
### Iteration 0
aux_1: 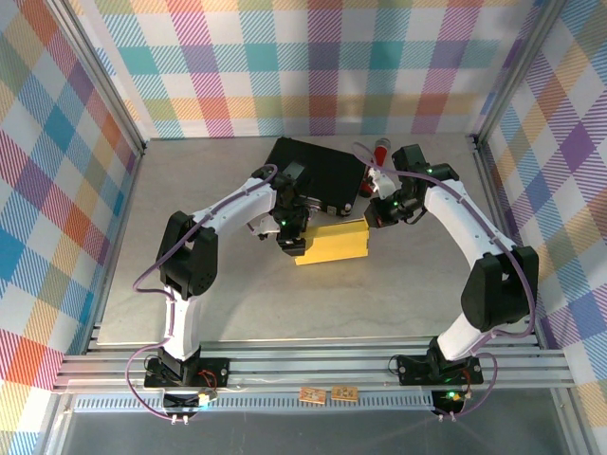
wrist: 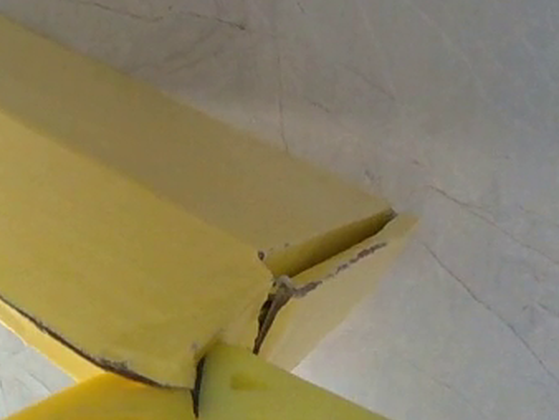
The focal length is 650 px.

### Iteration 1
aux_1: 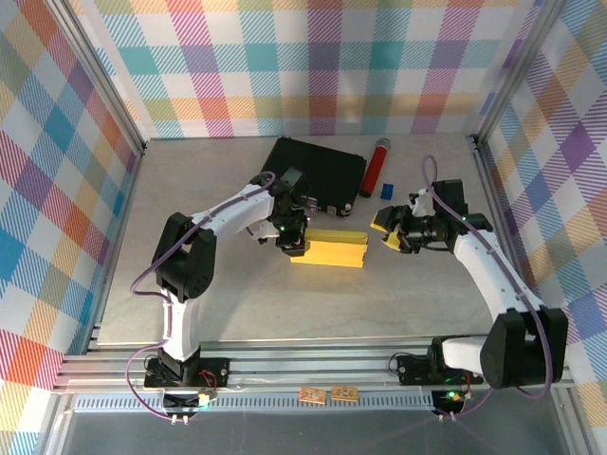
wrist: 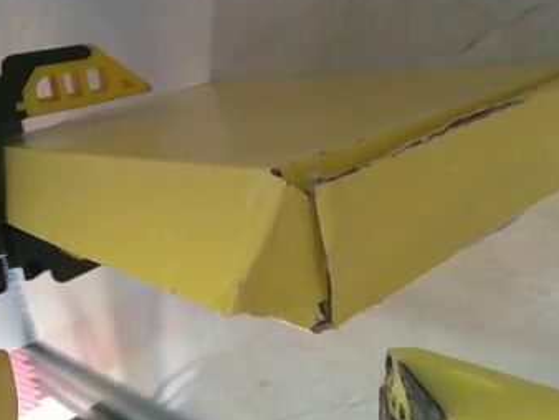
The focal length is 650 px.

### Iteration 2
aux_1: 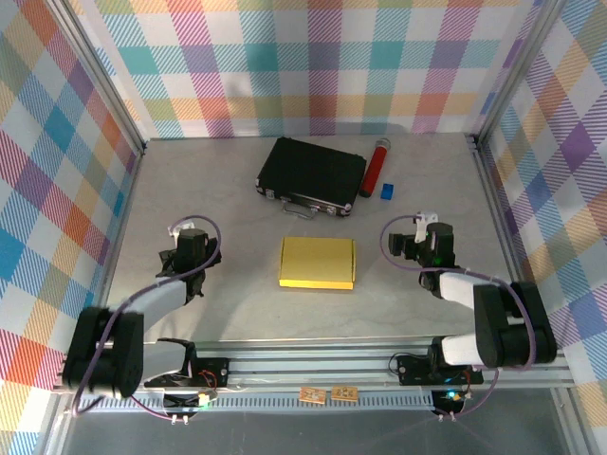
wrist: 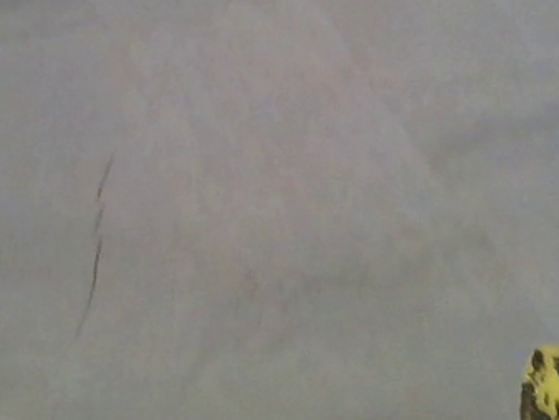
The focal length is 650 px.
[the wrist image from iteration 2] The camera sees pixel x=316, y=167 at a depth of 6.6 inches.
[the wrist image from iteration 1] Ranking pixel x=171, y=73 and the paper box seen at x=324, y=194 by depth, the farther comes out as pixel x=171, y=73.
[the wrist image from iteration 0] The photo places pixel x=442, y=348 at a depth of 9.6 inches.
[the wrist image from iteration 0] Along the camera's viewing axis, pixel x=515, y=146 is 8.9 inches out.
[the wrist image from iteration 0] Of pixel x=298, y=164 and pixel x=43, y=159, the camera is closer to pixel x=43, y=159.
